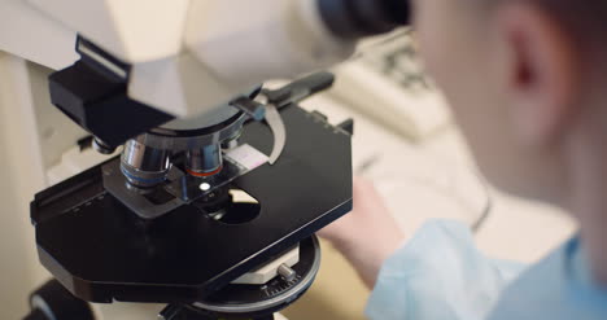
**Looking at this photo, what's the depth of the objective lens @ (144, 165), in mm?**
601mm

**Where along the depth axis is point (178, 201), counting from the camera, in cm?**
61.1cm

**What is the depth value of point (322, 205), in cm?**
61.5cm

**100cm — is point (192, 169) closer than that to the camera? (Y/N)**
Y

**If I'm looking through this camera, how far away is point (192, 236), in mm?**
596mm

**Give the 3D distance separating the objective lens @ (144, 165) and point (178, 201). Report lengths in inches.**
1.1in

